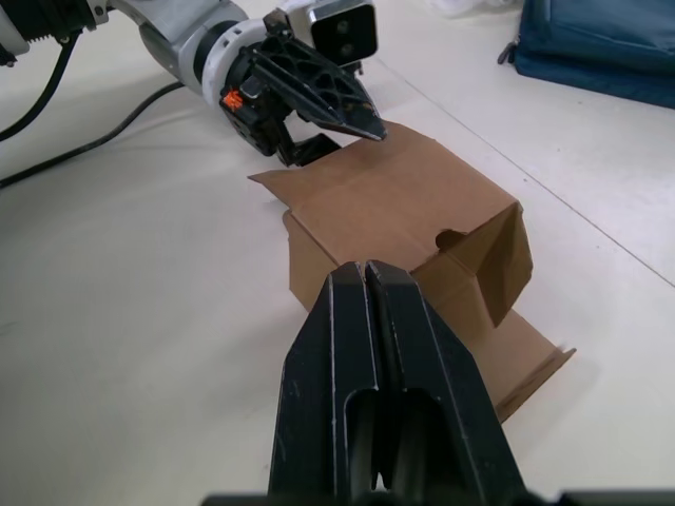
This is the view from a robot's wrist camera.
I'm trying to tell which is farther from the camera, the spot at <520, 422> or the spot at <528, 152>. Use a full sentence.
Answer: For the spot at <520, 422> versus the spot at <528, 152>, the deeper object is the spot at <528, 152>.
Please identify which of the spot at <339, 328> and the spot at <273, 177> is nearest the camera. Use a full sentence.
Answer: Checking the spot at <339, 328> against the spot at <273, 177>, the one with less depth is the spot at <339, 328>.
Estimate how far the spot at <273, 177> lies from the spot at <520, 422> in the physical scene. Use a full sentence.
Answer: distance from the spot at <520, 422> to the spot at <273, 177> is roughly 166mm
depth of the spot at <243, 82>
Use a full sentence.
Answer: The spot at <243, 82> lies at roughly 231mm from the camera.
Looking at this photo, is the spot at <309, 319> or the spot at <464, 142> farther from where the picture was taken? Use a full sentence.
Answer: Between the spot at <309, 319> and the spot at <464, 142>, the more distant from the lens is the spot at <464, 142>.
